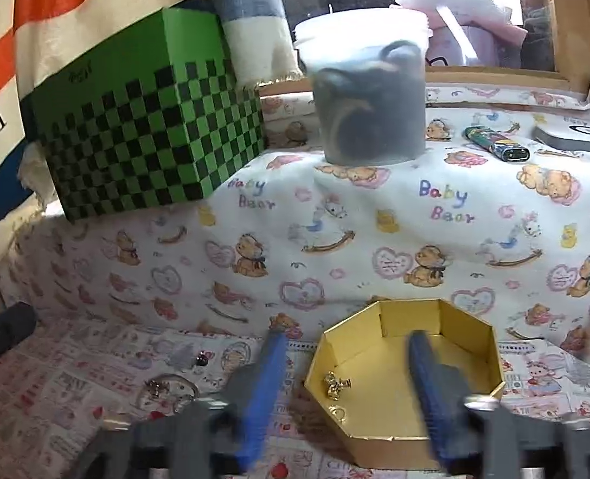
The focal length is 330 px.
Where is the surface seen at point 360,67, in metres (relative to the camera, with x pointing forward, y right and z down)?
(0.186, 0.037, -0.109)

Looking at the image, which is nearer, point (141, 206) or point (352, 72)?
point (352, 72)

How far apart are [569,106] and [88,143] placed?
1.418 ft

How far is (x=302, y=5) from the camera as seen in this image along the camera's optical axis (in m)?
0.44

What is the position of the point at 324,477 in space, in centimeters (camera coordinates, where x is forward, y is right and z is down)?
(16.4, 1.2, 14.4)

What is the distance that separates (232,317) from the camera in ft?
0.98

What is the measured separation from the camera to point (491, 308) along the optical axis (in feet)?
0.73

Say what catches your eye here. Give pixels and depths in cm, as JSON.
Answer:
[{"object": "lidded plastic tub", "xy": [365, 89], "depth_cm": 19.3}, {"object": "lighter", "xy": [499, 145], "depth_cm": 19.4}, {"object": "gold octagonal box", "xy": [383, 380], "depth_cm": 22.3}]

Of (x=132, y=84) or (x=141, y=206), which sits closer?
(x=132, y=84)

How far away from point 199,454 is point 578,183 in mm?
243

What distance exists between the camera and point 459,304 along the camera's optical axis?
0.751ft

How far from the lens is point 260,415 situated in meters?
0.08

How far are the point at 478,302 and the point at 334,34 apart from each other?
21.9 cm

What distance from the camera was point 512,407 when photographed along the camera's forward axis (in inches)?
6.75

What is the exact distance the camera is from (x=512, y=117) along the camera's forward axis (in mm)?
243

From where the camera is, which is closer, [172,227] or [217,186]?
[217,186]

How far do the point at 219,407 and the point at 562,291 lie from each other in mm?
250

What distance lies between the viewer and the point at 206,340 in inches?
11.98
